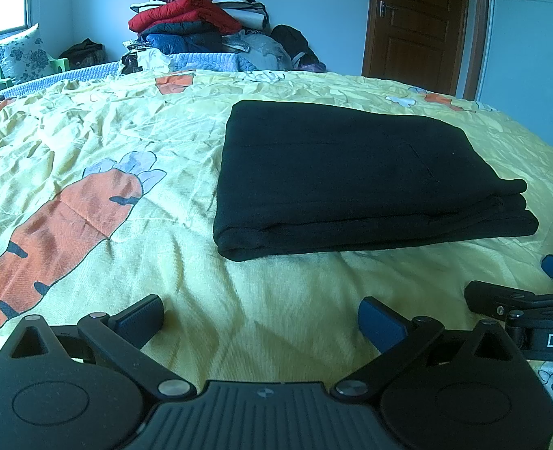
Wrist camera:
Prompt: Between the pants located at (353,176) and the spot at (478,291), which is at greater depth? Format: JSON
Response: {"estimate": "pants located at (353,176)"}

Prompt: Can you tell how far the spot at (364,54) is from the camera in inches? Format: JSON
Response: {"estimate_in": 81.3}

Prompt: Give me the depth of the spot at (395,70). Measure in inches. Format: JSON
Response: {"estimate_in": 80.9}

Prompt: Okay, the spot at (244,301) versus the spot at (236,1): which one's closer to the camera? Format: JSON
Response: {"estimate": "spot at (244,301)"}

